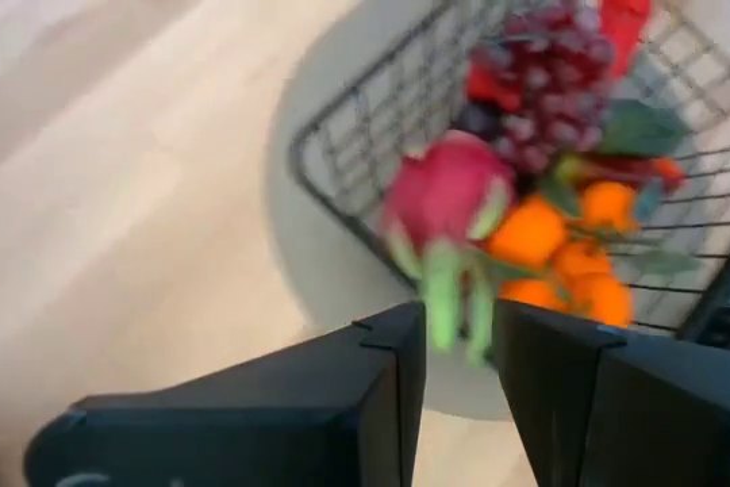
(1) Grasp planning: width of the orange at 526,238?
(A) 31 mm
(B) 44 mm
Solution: (A)
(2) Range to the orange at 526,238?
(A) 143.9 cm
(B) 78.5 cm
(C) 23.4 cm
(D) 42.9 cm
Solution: (C)
